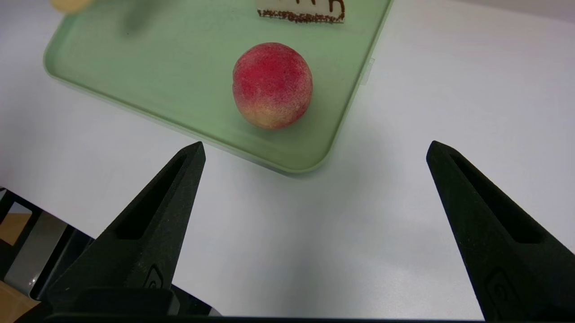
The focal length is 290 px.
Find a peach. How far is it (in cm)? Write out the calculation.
Pixel: (272, 88)
Edge pixels: (272, 42), (272, 129)
Size in the image = 129 − 42 = 87 px
True size ≈ 7.2 cm
Depth = focal length × true size ÷ size in the image = 290 × 7.2 ÷ 87 = 24.0 cm
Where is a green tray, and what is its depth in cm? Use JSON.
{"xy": [148, 52], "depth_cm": 34.4}
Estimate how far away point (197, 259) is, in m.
0.284
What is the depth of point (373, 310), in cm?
24.6
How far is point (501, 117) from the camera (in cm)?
26.0
